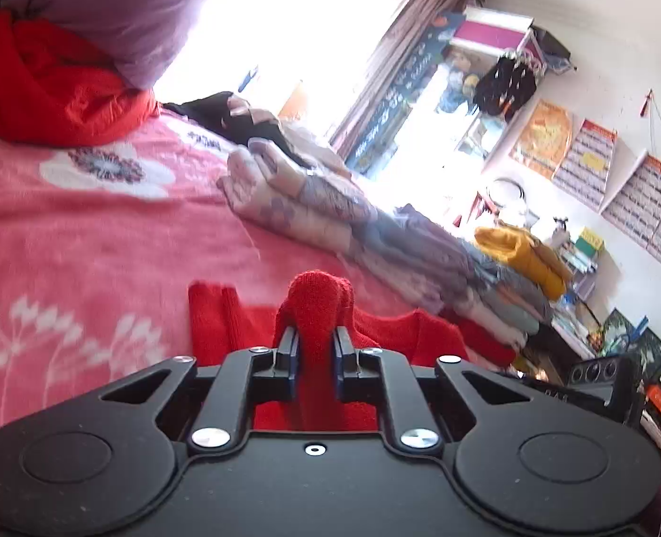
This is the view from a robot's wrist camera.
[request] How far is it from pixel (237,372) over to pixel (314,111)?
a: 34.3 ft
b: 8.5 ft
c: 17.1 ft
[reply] b
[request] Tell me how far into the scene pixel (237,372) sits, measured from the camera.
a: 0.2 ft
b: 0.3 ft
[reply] b
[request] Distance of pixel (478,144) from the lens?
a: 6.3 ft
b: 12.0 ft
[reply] a
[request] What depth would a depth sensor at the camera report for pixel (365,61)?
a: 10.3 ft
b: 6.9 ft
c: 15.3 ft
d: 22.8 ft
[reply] b
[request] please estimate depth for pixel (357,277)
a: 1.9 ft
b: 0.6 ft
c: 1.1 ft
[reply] a
